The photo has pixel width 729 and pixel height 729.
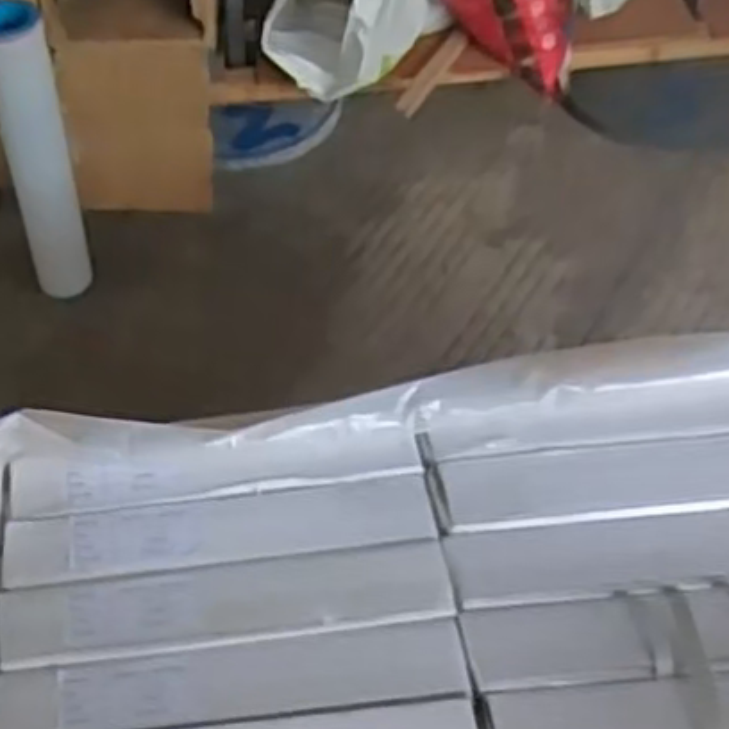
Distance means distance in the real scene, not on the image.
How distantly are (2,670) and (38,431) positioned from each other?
18.1 cm

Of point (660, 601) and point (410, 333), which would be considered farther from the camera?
point (410, 333)

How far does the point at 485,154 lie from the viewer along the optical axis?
232.7 cm

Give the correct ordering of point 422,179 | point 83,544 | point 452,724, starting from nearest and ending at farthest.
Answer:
1. point 452,724
2. point 83,544
3. point 422,179

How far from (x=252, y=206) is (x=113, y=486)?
4.521ft

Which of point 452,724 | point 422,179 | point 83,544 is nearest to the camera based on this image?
point 452,724

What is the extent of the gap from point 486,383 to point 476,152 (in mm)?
1548

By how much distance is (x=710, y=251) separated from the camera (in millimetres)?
2205

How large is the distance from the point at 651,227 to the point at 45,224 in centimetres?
116.7

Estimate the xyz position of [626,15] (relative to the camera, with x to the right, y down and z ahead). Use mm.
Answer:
(501, -679, 2340)

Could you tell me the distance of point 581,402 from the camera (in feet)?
2.769

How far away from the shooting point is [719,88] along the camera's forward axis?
236.7 cm

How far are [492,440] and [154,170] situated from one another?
4.539ft

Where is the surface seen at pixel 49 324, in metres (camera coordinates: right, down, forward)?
(-0.597, -0.078, 1.998)

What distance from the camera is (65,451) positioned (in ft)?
2.566

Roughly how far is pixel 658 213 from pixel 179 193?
93.9 cm

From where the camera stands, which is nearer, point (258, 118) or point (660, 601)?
point (660, 601)

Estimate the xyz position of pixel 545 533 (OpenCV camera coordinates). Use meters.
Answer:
(0.126, 0.121, 0.780)

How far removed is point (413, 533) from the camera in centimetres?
78.6

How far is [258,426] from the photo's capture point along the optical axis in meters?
0.794

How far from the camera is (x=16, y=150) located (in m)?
1.805

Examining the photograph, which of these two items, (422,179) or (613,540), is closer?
(613,540)

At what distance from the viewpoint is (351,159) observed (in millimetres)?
2207
